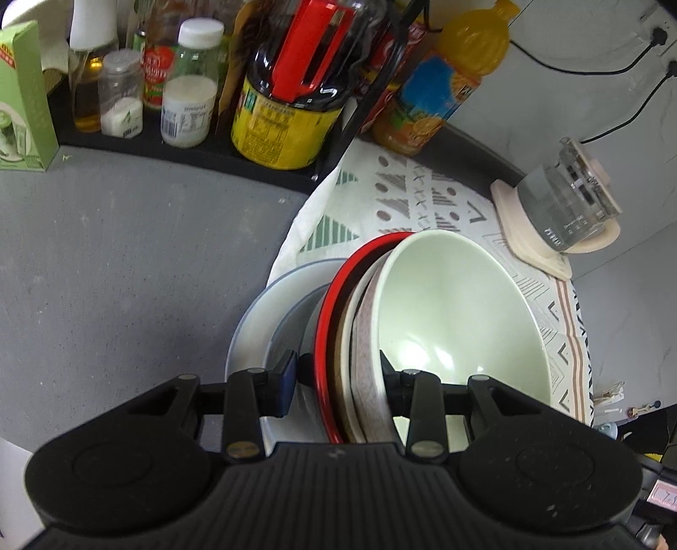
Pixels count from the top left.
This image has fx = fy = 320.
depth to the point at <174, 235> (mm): 245
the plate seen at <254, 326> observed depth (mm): 200
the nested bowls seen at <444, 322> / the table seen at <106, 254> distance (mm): 270
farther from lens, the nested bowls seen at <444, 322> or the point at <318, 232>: point at <318, 232>
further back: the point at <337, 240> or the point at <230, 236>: point at <337, 240>
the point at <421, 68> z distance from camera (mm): 308
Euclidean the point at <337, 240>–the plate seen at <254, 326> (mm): 139
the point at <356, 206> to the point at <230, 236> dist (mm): 142
